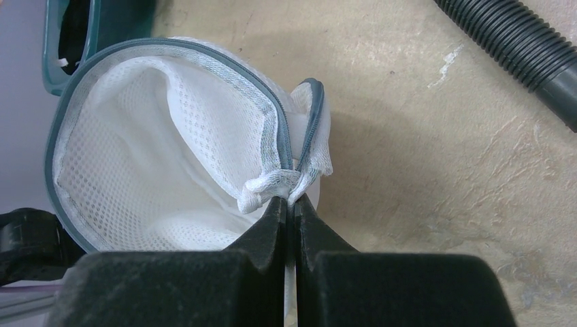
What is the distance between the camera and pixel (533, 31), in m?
~0.138 metres
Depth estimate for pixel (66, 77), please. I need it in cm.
~45.7 centimetres
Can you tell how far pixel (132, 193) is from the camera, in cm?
~17.6 centimetres
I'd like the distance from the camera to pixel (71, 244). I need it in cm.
~40.0 centimetres
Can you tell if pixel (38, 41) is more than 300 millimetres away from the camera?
Yes
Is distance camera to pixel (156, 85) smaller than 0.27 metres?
Yes
